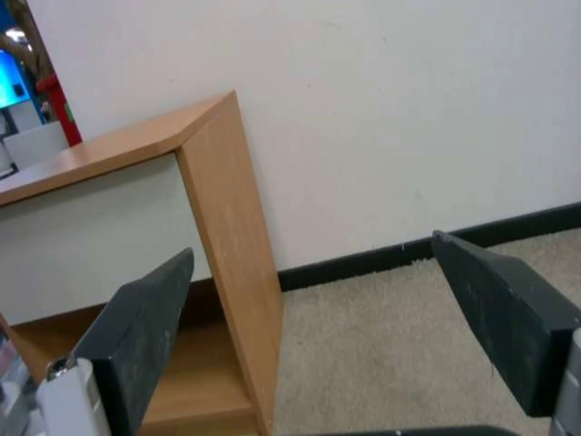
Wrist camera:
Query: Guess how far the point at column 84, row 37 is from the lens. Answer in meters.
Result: 0.700 m.
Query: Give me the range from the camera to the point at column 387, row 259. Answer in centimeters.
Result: 86.0 cm.
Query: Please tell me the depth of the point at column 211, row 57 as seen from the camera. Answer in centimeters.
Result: 70.8 cm.
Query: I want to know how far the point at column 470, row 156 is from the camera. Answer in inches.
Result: 30.7 in.
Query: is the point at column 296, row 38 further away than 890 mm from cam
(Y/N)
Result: N.
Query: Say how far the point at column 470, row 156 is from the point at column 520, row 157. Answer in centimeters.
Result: 13.3 cm.
